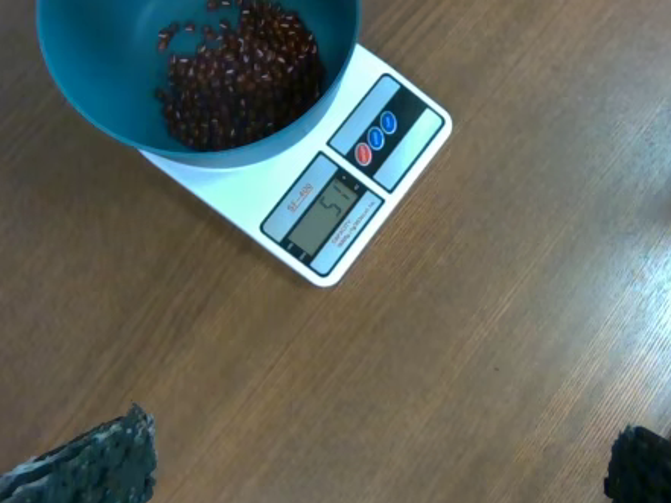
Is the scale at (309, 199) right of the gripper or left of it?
left
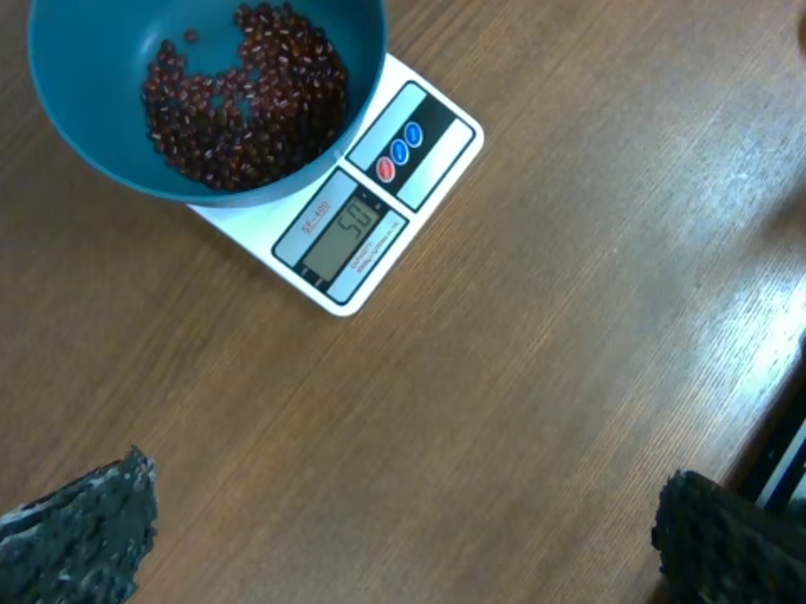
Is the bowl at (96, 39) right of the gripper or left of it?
left
